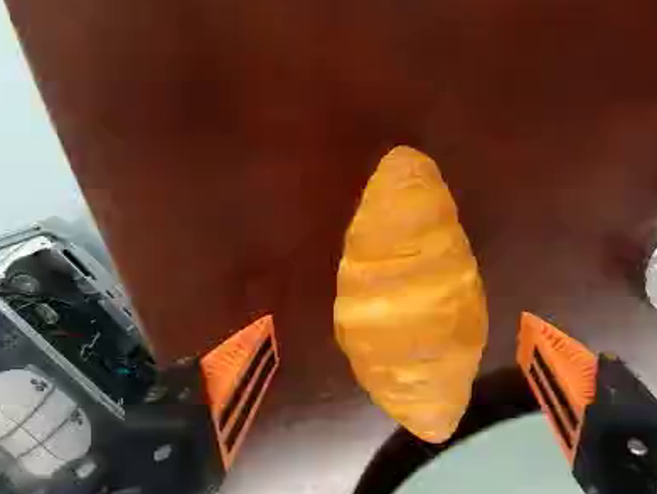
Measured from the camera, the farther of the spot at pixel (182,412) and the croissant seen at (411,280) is the croissant seen at (411,280).
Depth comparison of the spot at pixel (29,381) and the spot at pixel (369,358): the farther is the spot at pixel (29,381).
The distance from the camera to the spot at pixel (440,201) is 162 mm.
